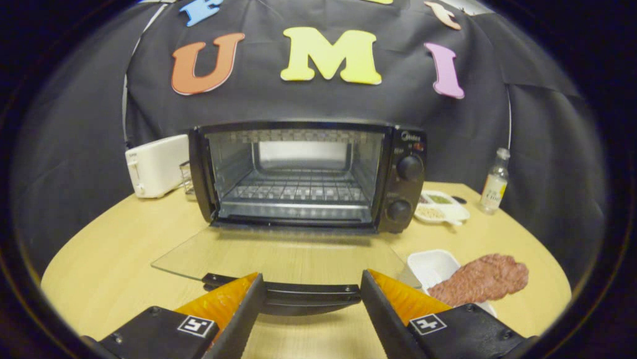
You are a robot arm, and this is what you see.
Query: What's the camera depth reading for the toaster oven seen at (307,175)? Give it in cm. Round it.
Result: 47 cm
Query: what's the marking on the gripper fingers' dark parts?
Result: black and white square tags
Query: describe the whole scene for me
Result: A two-fingered gripper with orange pads faces a black countertop oven with its glass door lowered, on a light wood table. To the right are a white tray with a reddish-brown lumpy item on it, another white container and a bottle, and a white boxy object sits at left. Behind it all is a dark cloth with big colorful letters on it.
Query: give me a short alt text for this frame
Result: A gripper in front of an open toaster oven on a round wooden table, with colorful letters on a dark backdrop.
